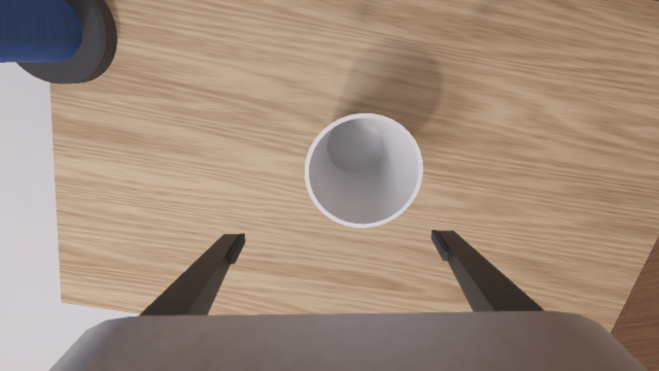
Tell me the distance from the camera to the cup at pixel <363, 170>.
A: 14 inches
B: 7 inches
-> A
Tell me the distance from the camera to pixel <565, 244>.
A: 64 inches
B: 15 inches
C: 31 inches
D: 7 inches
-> B
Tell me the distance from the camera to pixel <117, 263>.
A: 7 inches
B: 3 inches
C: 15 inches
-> C
